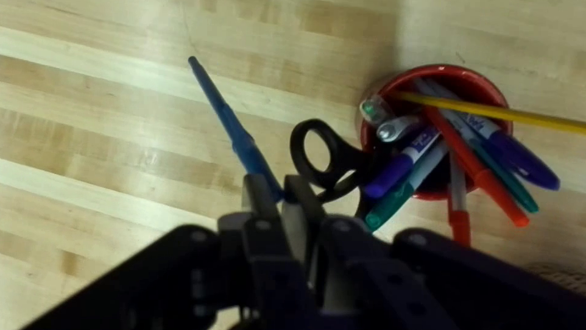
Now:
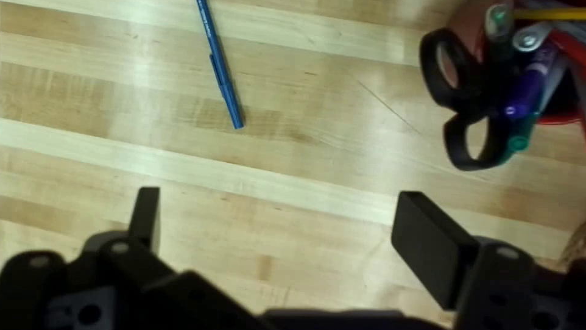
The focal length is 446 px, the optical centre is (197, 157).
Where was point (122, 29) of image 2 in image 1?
[83, 82]
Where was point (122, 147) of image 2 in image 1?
[77, 185]
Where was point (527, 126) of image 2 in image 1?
[383, 203]
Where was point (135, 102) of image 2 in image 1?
[90, 146]
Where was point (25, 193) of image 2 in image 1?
out of view
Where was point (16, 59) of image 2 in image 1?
out of view
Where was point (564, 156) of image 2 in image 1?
hidden
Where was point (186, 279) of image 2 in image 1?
on the gripper
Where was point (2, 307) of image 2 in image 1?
on the gripper
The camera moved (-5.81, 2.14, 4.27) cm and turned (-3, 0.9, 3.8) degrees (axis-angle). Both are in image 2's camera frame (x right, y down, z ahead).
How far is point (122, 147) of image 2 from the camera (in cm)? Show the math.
Match in image 1: (77, 185)
Lens distortion: small
With the camera's turn undone = (77, 185) rotated by (3, -0.9, -3.8) degrees = (71, 170)
Parallax in x = 71 − 122 = -51 px
Pixels from centre = 71 − 197 = -126 px
Depth = (focal length × move right − pixels from centre × move ahead) / parallax = (446 × (-5.81) − (-126) × 4.27) / (-51) = (-2591.26 − (-538.02)) / (-51) = -2053.24 / (-51) = 40.3 cm
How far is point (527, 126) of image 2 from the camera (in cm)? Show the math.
Match in image 1: (383, 203)
Lens distortion: small
With the camera's turn undone = (383, 203) rotated by (3, -0.9, -3.8) degrees = (376, 167)
Parallax in x = 376 − 527 = -151 px
Pixels from centre = 376 − 197 = 179 px
Depth = (focal length × move right − pixels from centre × move ahead) / parallax = (446 × (-5.81) − 179 × 4.27) / (-151) = (-2591.26 − 764.33) / (-151) = -3355.59 / (-151) = 22.2 cm
